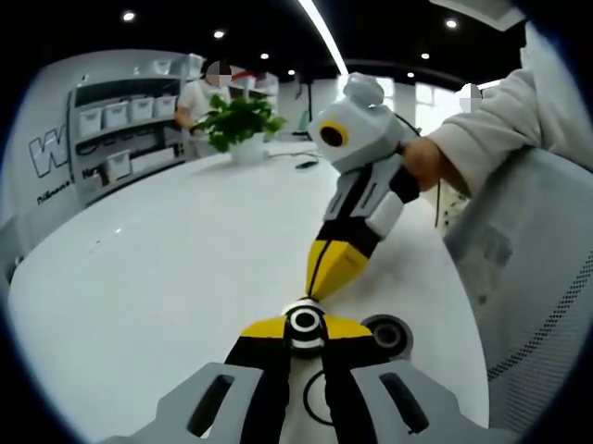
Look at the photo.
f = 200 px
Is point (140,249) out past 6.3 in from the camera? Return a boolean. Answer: true
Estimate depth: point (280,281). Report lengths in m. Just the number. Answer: 0.183
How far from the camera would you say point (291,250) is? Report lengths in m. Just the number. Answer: 0.230
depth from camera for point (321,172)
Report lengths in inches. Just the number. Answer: 22.6
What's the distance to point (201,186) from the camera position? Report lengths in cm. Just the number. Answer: 49.8
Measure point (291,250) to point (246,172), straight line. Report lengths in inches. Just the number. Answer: 18.4
